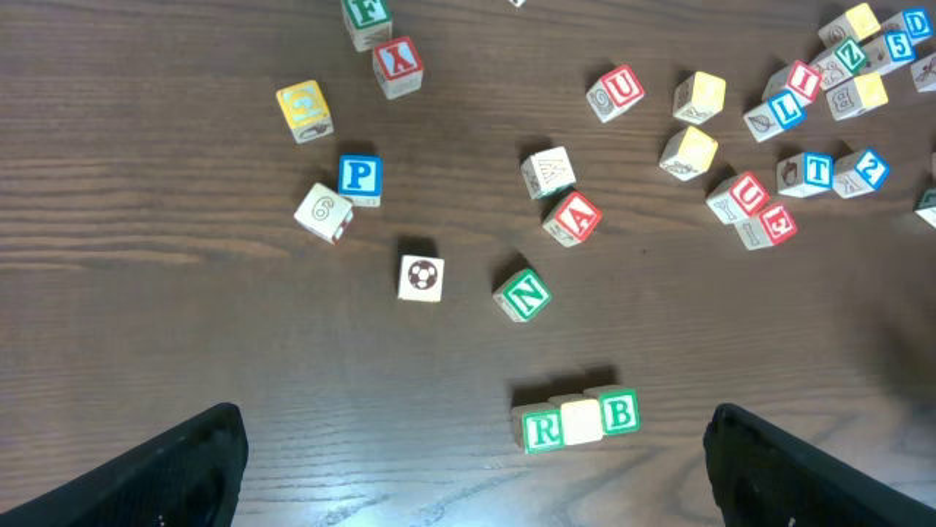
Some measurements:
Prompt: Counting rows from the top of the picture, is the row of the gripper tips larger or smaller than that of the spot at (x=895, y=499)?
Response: The row number is smaller for the gripper tips.

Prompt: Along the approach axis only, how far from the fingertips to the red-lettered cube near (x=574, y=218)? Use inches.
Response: Around 10.8in forward.

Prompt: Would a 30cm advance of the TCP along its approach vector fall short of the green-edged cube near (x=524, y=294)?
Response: nope

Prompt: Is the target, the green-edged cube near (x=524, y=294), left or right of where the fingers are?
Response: Right, as far as I can tell.

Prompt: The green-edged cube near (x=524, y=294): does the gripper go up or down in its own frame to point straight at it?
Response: For pointing at the green-edged cube near (x=524, y=294), the required vertical shift in the gripper frame is down.

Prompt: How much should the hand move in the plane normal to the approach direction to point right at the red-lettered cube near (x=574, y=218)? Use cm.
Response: It's 7.9cm to the right and 5.8cm down in the gripper's frame.

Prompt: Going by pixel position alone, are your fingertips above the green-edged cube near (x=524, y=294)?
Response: Nope.

